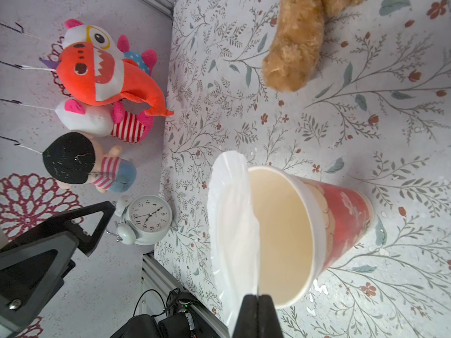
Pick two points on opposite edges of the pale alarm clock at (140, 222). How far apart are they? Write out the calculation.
Actual size ≈ 11.8 cm
Edge pixels: (135, 243), (148, 195)
Apparent size = √((148 − 135)² + (243 − 195)²) = 50 px
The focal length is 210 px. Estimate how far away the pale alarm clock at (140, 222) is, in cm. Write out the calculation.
Depth = focal length × actual size / apparent size = 210 × 11.8 / 50 = 49.6 cm
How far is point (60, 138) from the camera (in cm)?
47.1
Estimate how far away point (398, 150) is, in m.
0.238
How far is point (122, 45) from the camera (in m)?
0.555
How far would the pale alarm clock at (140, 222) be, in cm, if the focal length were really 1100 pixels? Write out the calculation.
Depth = focal length × actual size / apparent size = 1100 × 11.8 / 50 = 259.6 cm
